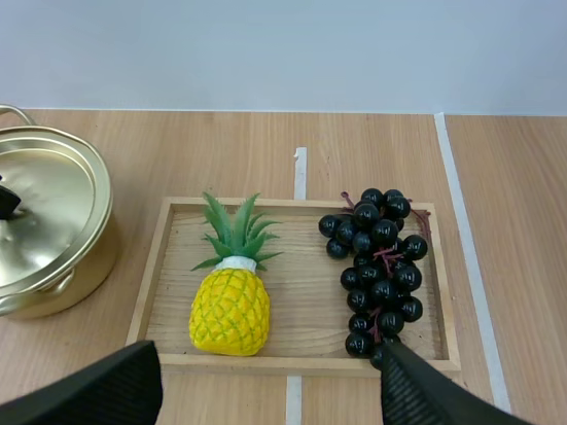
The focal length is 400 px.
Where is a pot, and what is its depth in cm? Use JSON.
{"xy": [50, 237], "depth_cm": 30.3}
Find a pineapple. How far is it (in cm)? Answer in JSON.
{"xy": [228, 319], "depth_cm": 27.8}
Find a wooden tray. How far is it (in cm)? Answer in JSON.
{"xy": [311, 313], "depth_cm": 34.1}
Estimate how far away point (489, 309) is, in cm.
35.3
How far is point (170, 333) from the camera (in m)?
0.330
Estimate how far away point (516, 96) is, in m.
0.454
